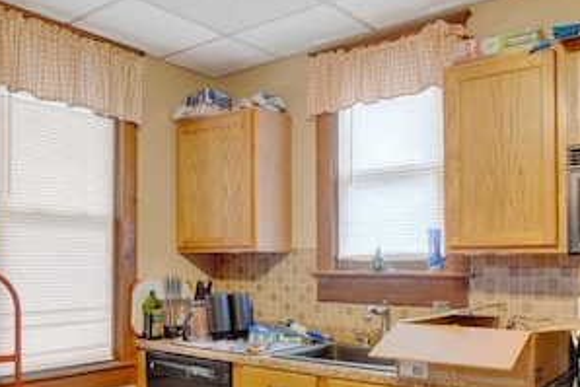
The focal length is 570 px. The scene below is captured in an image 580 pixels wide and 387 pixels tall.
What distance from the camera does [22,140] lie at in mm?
2738

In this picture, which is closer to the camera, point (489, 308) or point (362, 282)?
point (489, 308)

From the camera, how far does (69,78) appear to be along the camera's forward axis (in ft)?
9.44

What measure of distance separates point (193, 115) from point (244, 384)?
1607mm

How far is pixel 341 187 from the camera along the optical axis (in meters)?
3.16

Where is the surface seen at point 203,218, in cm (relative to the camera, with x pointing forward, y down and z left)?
(331, 16, 51)

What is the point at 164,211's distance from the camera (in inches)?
133

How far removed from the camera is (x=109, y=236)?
10.1 feet

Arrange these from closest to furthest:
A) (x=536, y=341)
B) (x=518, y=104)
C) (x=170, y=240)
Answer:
(x=536, y=341) → (x=518, y=104) → (x=170, y=240)

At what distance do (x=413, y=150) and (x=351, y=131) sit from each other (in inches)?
15.1

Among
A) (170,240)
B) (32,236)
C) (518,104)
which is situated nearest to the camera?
(518,104)

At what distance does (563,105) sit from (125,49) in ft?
7.17

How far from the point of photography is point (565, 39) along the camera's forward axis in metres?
2.19

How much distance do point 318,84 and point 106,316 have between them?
1718 mm

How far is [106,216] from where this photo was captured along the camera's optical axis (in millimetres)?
3080

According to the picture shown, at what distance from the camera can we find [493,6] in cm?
276

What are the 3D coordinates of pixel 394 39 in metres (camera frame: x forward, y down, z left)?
(2.99, -0.75, -0.51)

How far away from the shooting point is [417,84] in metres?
2.84

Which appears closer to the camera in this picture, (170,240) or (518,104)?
(518,104)

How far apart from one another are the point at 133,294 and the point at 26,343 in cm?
62

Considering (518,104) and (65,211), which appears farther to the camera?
(65,211)

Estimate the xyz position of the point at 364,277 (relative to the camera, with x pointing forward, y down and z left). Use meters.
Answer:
(2.96, 0.45, -0.38)

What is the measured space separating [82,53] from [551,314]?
8.33 ft
